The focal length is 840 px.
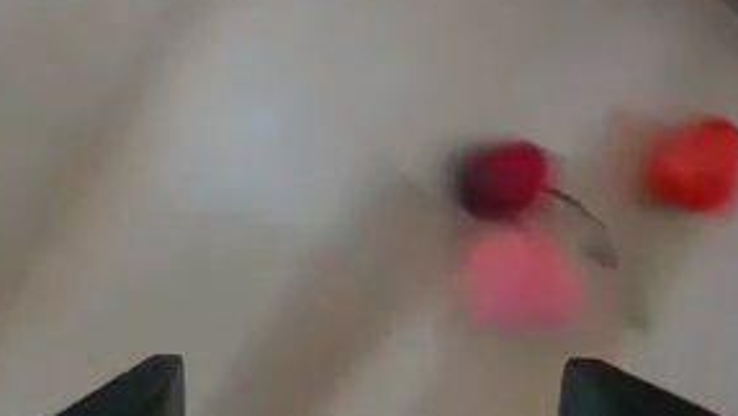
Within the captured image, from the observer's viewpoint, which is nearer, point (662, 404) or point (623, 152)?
point (662, 404)

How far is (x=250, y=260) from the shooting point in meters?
0.188

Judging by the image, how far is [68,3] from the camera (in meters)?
0.172

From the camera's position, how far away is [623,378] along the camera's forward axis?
99 millimetres

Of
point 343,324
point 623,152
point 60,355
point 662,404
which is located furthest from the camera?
point 623,152

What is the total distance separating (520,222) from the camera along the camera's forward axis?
0.645ft

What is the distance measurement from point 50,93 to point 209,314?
5.9 cm

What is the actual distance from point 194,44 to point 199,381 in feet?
0.247

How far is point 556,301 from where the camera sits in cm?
19.6

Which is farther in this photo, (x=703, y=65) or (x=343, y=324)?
(x=703, y=65)

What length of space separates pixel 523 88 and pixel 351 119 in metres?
0.045

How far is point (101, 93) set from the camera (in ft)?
0.574

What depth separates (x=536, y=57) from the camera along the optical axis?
0.209m

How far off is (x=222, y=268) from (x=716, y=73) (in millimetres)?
139

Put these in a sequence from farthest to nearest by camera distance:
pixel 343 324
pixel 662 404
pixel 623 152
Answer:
pixel 623 152
pixel 343 324
pixel 662 404

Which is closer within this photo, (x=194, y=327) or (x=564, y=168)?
(x=194, y=327)

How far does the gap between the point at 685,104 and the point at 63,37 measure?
6.13 inches

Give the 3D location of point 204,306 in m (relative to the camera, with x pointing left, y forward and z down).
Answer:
(0.037, 0.185, 0.022)

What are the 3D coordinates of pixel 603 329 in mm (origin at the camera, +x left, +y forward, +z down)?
(-60, 221, 32)

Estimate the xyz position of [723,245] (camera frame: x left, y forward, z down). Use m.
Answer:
(-0.095, 0.232, 0.010)

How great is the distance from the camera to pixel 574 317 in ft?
0.714

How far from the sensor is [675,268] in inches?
8.94

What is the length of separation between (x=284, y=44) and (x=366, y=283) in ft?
0.192
